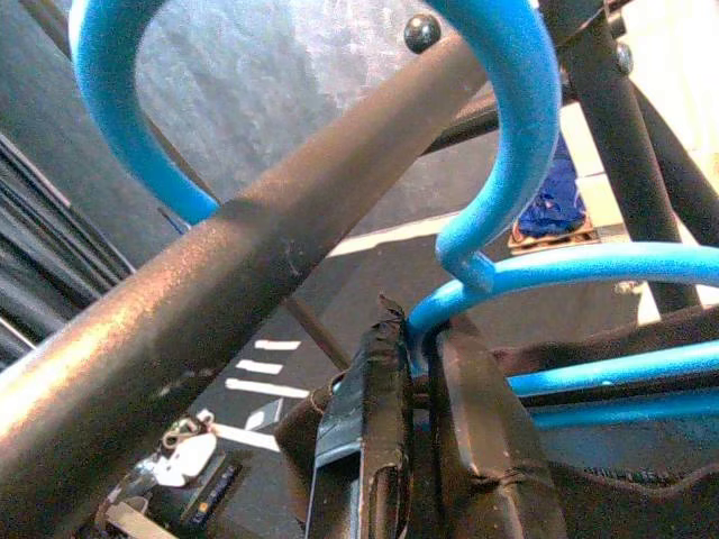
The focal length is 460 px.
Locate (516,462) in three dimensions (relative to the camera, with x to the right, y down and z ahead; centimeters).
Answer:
(2.0, 2.6, 6.1)

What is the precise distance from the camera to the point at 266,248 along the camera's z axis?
0.262ft

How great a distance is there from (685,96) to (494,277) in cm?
103.4

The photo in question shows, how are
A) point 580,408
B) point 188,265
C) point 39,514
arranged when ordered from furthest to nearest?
point 580,408, point 188,265, point 39,514

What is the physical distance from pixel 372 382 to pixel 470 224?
0.032 m

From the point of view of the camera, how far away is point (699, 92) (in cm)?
89.6

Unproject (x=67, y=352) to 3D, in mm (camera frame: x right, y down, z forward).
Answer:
(-37, 10, 56)

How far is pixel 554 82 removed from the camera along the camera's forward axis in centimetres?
6.3

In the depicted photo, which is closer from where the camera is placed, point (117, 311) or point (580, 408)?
point (117, 311)

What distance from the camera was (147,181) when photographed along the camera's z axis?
9.2 centimetres

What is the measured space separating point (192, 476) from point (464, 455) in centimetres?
134.0

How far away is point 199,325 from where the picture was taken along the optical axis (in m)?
0.067

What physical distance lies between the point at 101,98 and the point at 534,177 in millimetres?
71

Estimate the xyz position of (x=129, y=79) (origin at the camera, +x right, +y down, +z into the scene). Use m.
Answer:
(-0.038, -0.031, 0.074)

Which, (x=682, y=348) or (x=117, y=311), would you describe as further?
(x=682, y=348)

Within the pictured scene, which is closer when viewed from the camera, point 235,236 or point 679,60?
point 235,236

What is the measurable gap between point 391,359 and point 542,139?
1.77 inches

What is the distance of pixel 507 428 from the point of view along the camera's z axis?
0.065 meters

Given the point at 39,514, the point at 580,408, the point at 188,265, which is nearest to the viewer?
the point at 39,514

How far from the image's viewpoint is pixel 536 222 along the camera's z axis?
4.061ft

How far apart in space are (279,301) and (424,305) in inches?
1.19

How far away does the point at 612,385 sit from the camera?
9.7 cm

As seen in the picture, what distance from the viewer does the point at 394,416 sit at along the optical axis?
7.1 cm
